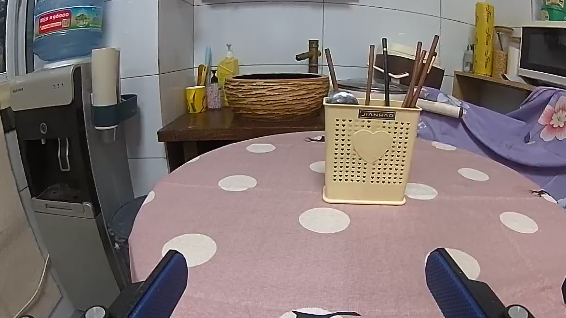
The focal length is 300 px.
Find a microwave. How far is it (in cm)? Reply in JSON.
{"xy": [547, 55], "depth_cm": 79.2}
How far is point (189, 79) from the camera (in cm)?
119.1
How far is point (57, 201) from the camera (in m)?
0.701
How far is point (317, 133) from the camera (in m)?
0.851
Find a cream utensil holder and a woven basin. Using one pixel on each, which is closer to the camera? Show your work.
Cream utensil holder: pixel (368, 142), depth ≈ 42.0 cm
Woven basin: pixel (261, 97), depth ≈ 91.7 cm
Compare the depths: 42.0 < 91.7
Closer: cream utensil holder
